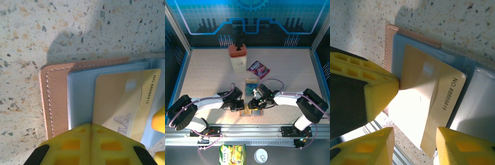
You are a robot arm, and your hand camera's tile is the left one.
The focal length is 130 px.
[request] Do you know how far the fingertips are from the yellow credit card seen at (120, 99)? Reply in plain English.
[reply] Straight-line range from the fingertips to the yellow credit card seen at (120, 99): 3.0 centimeters.
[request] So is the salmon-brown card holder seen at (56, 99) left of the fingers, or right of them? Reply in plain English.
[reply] With the gripper as reference, the salmon-brown card holder seen at (56, 99) sits to the left.
